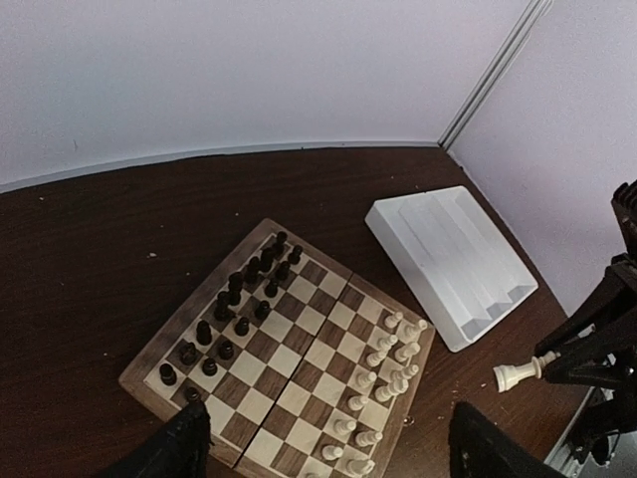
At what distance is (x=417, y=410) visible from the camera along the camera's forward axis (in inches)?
15.31

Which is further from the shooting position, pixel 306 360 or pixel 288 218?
pixel 288 218

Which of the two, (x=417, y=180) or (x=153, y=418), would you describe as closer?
(x=153, y=418)

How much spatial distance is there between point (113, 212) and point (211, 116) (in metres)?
0.22

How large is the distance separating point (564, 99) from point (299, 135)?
0.61 meters

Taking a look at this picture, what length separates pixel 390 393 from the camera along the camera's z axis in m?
0.35

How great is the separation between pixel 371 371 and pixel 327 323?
79 mm

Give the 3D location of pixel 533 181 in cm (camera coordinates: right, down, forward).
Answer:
(50.8, -16.5, 70.8)

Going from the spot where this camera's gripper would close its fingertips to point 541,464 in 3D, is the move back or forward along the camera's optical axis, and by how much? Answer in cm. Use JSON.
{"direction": "back", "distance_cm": 3.8}

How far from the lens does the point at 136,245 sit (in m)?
0.39

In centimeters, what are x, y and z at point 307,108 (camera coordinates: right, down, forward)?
(-3.8, -26.3, 58.8)

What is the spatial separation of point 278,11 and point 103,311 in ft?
1.52

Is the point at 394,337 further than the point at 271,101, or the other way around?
the point at 271,101

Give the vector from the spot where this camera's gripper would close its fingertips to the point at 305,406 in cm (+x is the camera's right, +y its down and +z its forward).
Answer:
(-2.5, 11.3, 23.3)

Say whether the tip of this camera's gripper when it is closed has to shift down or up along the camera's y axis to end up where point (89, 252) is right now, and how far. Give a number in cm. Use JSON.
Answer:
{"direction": "up", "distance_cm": 4.9}

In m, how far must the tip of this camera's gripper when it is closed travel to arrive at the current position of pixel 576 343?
0.18

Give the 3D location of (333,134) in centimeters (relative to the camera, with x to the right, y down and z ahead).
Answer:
(1.3, -24.0, 67.9)

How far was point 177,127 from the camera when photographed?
1.591ft

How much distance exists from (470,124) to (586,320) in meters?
0.80

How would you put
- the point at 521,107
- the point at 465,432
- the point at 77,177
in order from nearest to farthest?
the point at 465,432 → the point at 77,177 → the point at 521,107

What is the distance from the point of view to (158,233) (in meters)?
0.41

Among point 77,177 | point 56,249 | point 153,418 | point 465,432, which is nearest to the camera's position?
point 465,432

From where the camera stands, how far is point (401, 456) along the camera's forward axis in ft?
1.13

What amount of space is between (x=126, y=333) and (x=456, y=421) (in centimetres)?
35.8

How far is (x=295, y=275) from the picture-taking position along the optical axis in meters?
0.42

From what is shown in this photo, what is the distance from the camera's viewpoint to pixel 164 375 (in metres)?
0.27

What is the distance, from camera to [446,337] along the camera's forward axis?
0.46 m
